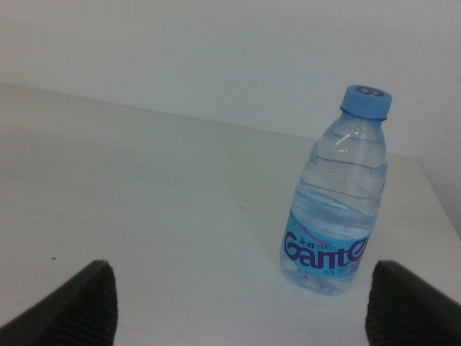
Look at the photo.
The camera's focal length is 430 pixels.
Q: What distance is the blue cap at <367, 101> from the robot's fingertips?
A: 8.2 in
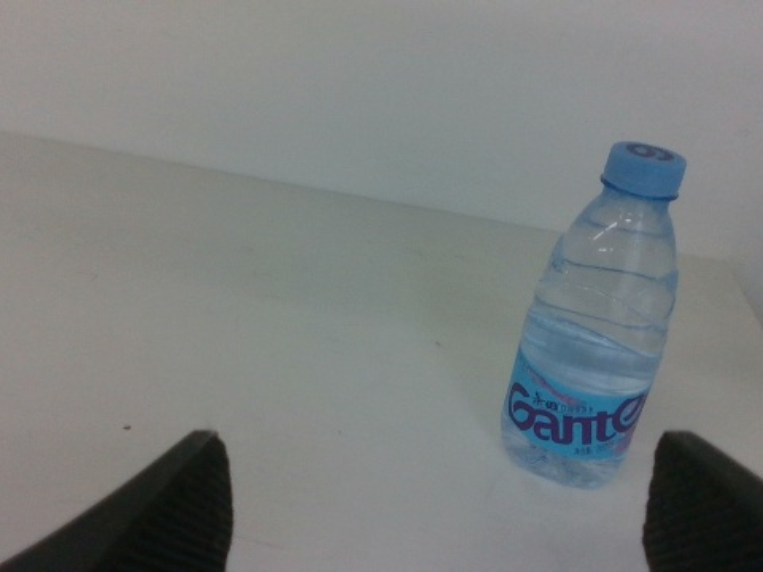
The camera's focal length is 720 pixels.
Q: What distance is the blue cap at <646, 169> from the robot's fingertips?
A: 8.2 in
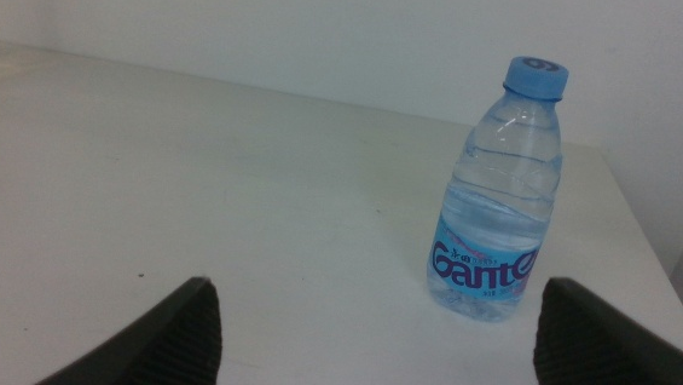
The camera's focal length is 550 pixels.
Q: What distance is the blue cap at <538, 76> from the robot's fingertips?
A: 8.2 in
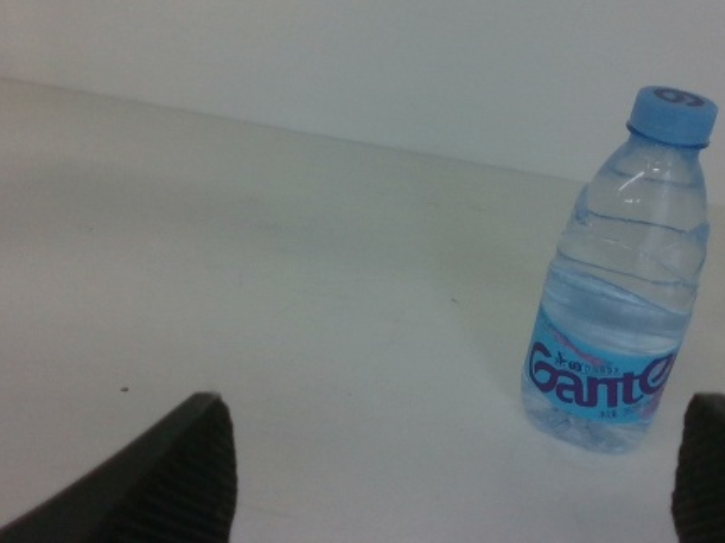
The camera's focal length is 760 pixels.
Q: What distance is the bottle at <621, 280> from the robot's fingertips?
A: 8.3 in
